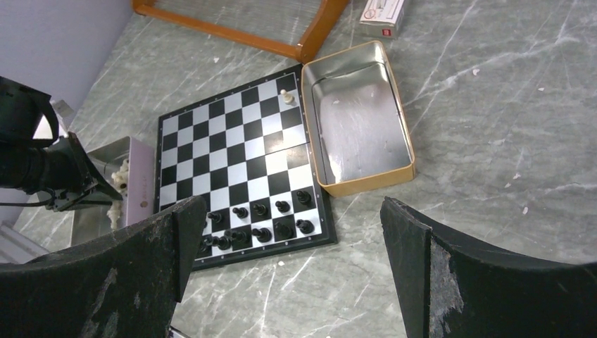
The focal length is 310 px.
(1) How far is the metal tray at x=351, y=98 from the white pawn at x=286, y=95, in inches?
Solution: About 3.8 in.
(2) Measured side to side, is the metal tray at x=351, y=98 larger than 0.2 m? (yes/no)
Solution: No
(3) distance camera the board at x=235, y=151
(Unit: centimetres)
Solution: Around 46.7 cm.
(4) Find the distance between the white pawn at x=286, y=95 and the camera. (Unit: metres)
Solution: Depth: 0.462 m.
